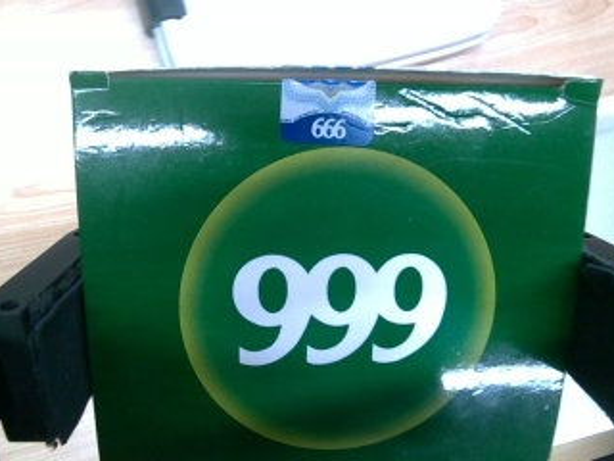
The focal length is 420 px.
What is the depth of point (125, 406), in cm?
7.4
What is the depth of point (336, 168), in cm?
6.9
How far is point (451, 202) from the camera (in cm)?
7.2
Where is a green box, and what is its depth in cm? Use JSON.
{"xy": [332, 214], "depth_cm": 7.1}
